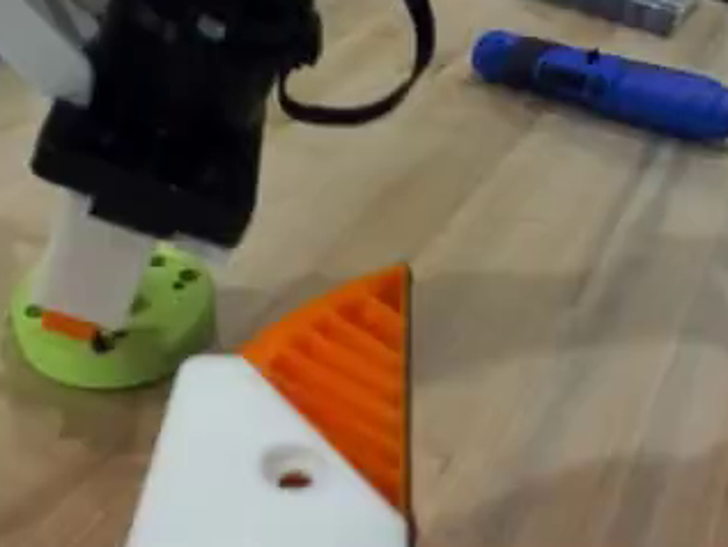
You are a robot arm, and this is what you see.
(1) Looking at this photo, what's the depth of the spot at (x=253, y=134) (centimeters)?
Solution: Roughly 28.0 cm
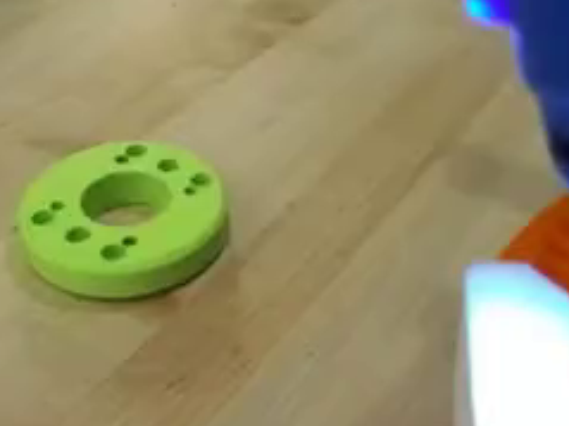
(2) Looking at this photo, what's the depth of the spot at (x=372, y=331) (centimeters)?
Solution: Roughly 37.0 cm
